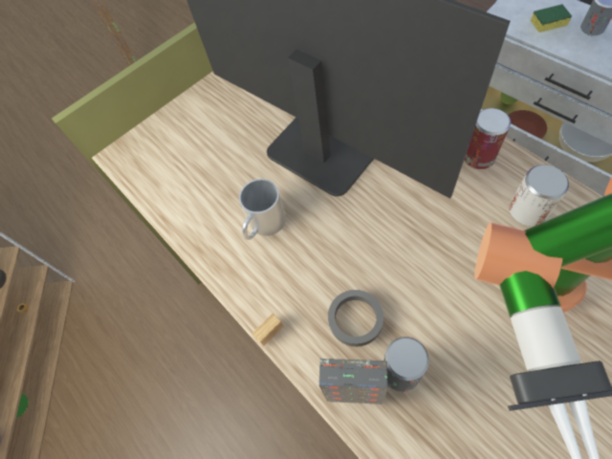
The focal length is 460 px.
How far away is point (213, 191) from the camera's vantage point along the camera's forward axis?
3.349 feet

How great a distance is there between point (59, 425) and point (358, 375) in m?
1.488

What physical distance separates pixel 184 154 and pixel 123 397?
106.0cm

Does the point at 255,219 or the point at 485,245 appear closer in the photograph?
the point at 485,245

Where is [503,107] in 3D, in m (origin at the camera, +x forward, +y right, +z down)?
(1.803, 0.780, -0.481)

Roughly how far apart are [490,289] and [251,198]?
0.497 metres

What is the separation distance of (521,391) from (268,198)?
606 millimetres

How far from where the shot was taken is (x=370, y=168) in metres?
1.004

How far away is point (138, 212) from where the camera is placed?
1.339m

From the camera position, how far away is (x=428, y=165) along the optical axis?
820 mm

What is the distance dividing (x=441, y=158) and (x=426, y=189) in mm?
189

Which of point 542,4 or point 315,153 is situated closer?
point 315,153

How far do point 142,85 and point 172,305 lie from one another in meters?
0.993

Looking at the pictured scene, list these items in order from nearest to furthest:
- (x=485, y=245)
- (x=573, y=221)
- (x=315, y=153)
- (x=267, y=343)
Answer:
(x=573, y=221) < (x=485, y=245) < (x=267, y=343) < (x=315, y=153)

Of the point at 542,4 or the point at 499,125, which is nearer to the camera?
the point at 499,125

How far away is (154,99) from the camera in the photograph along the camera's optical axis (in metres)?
1.127

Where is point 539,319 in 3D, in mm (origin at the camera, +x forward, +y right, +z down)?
(534, 273, 106)

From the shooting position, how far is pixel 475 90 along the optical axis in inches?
24.49

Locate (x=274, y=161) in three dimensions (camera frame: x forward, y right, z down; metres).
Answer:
(1.032, -0.070, -0.154)

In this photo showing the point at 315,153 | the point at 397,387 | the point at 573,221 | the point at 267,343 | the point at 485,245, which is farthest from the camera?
the point at 315,153

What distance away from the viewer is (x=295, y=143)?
1.046m

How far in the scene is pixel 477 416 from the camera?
75.5 cm

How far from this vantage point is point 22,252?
79.22 inches
